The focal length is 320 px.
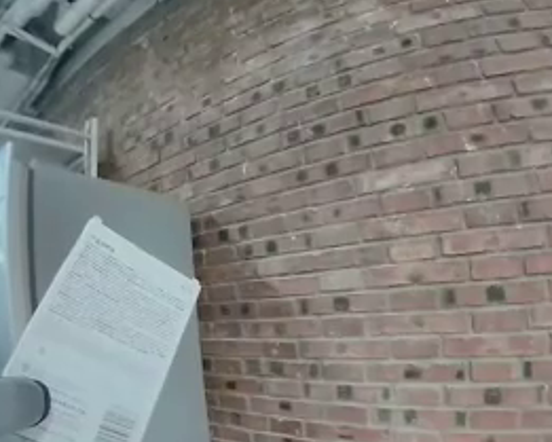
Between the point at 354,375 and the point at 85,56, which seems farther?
the point at 85,56

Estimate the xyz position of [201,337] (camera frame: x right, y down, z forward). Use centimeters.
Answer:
(-23.7, 37.0, 94.0)

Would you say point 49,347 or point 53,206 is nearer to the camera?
point 49,347

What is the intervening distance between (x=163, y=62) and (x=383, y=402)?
139.1 centimetres

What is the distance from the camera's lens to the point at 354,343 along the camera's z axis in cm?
73.4

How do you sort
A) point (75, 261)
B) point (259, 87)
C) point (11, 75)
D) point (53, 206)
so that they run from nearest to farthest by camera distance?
point (75, 261)
point (53, 206)
point (259, 87)
point (11, 75)

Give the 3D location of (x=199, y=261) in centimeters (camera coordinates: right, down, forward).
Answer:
(-24.4, 12.5, 98.2)

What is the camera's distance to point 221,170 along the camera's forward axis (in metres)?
0.988

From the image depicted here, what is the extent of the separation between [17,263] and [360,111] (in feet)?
2.741

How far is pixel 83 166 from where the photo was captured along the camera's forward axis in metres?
1.195

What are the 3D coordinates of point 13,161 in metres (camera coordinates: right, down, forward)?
(-0.476, -0.131, 0.480)

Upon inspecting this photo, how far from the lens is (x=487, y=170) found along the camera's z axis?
659 mm

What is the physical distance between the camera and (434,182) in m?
0.709

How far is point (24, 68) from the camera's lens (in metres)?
1.434

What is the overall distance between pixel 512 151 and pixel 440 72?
253 mm

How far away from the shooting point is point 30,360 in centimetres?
12.3

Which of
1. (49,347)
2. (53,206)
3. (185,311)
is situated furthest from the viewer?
(53,206)

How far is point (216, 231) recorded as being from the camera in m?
0.965

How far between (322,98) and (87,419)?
0.886 m

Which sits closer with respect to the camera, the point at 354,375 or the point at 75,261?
the point at 75,261

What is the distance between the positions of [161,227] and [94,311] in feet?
2.291

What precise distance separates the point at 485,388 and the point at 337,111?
2.520 feet

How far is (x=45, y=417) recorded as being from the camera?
0.383 feet
